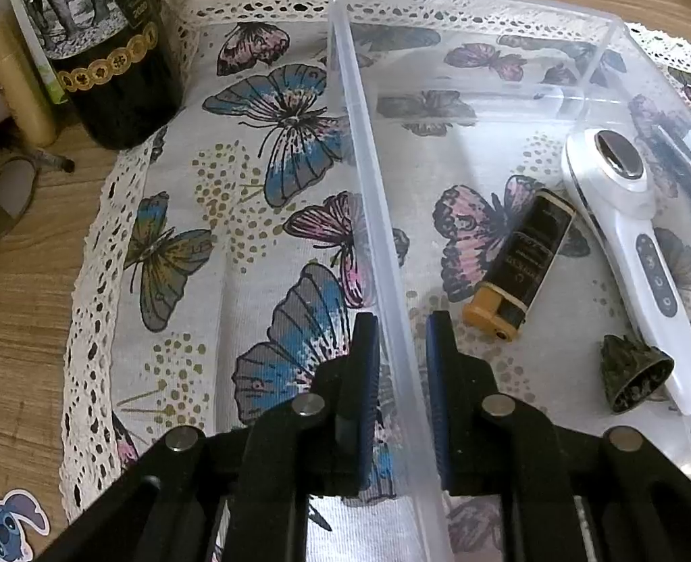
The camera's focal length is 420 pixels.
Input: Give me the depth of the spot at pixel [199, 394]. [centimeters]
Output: Around 15.1 centimeters.
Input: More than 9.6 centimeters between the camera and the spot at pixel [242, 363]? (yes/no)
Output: yes
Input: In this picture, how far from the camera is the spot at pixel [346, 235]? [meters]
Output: Around 0.182 meters.
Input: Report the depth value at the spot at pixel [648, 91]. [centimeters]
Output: Around 15.1 centimeters.
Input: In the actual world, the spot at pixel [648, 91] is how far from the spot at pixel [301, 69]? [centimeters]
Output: About 19.6 centimeters.
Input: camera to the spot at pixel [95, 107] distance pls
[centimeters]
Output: Around 18.4 centimeters.
